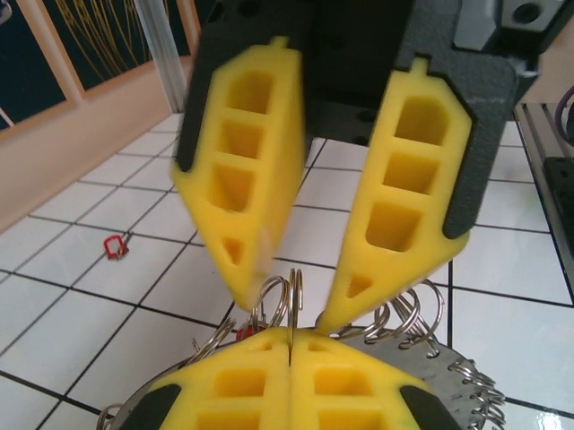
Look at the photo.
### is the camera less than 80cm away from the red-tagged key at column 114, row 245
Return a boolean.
true

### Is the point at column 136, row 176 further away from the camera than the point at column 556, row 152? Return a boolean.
true

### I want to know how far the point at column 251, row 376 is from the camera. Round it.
7cm

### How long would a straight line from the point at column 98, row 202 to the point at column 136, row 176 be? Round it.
8cm

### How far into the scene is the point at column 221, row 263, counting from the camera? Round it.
8cm

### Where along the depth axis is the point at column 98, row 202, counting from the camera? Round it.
55cm

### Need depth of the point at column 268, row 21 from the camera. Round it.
9cm

